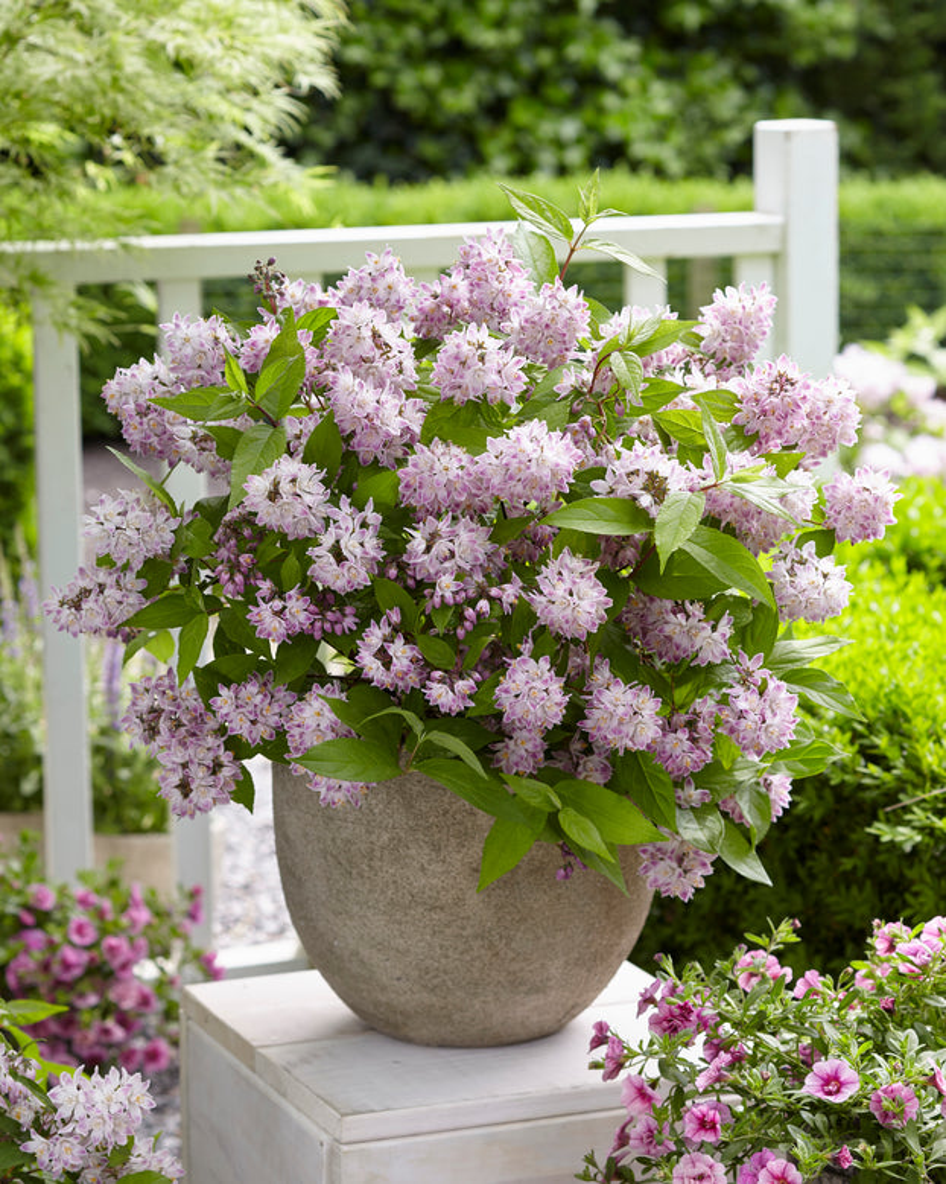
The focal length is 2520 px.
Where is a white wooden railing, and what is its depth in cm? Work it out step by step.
Pixel: (425, 248)
Edge pixels: (41, 553), (832, 139)
Size in the image = sqrt((832 - 41)**2 + (553 - 139)**2) = 893 px
Real size ~ 96.4 cm
Distance from the camera = focal length * real size / size in the image = 2520 * 96.4 / 893 = 272.0 cm
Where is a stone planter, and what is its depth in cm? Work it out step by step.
Pixel: (440, 921)
Edge pixels: (276, 842), (607, 982)
Size in the image = sqrt((607 - 276)**2 + (982 - 842)**2) = 359 px
Real size ~ 27.4 cm
Distance from the camera = focal length * real size / size in the image = 2520 * 27.4 / 359 = 192.3 cm
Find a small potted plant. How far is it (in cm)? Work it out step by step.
Pixel: (481, 611)
Edge pixels: (505, 1037), (511, 197)
Size in the image = sqrt((511 - 505)**2 + (1037 - 197)**2) = 840 px
Real size ~ 61.6 cm
Distance from the camera = focal length * real size / size in the image = 2520 * 61.6 / 840 = 184.8 cm
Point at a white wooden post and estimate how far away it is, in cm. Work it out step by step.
Pixel: (190, 489)
Edge pixels: (181, 279), (199, 941)
Size in the image = sqrt((199 - 181)**2 + (941 - 279)**2) = 662 px
Real size ~ 73.1 cm
Distance from the camera = focal length * real size / size in the image = 2520 * 73.1 / 662 = 278.3 cm
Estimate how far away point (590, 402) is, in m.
1.87
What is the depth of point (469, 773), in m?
1.80
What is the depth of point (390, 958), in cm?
192.5
